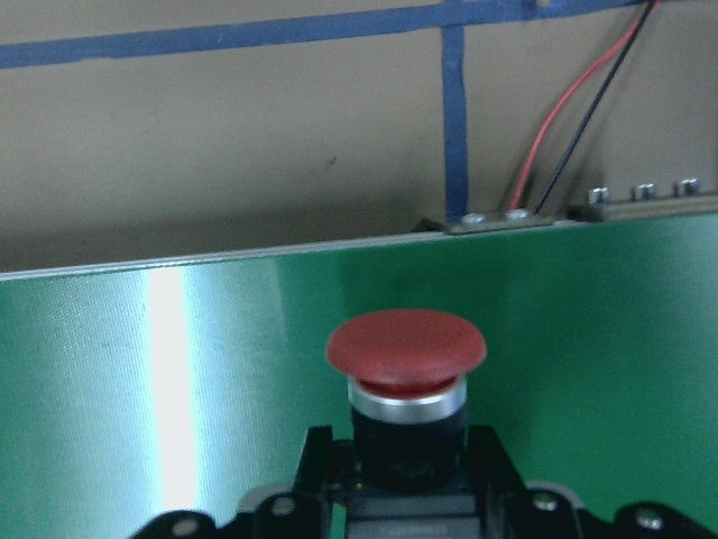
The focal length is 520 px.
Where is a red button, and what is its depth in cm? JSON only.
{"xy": [405, 353], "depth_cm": 13.3}
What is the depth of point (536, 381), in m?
0.175
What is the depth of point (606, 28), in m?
0.220
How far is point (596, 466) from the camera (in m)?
0.180
